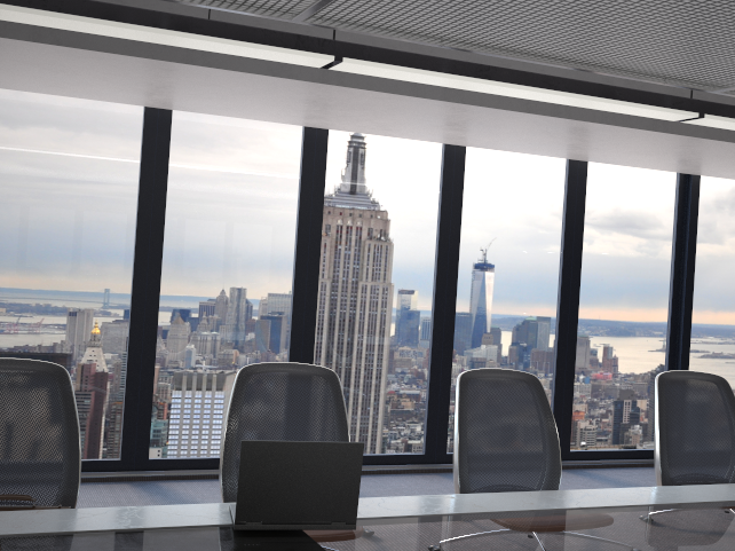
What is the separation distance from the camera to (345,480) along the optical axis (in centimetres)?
308

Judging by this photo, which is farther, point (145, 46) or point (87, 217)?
point (87, 217)

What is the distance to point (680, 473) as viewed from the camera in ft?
14.9

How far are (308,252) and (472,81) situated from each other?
10.2ft

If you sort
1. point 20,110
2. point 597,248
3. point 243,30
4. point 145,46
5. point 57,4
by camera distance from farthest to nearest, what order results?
point 597,248 → point 20,110 → point 145,46 → point 243,30 → point 57,4

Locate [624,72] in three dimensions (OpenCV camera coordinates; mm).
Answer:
(913, -720, 3544)

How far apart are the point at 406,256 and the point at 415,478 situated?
5.55ft

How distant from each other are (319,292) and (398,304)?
648 millimetres

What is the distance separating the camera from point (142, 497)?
6.63 metres

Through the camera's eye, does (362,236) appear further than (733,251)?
No

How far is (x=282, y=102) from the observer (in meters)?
6.30

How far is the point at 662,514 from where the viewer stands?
356cm

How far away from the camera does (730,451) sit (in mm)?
4608

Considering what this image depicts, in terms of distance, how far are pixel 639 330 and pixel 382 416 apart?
2463 millimetres

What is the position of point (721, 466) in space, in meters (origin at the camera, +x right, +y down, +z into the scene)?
(1.63, 0.88, 4.59)

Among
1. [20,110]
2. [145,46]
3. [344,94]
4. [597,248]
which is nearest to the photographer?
[145,46]

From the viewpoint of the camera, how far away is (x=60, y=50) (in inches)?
204

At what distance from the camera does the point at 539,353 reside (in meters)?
8.33

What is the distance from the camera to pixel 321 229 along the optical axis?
7.61 metres

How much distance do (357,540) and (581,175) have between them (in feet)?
19.3

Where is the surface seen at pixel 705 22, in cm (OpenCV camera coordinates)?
(96, -72, 282)

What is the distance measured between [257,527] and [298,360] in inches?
178

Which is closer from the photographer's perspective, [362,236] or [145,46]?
[145,46]
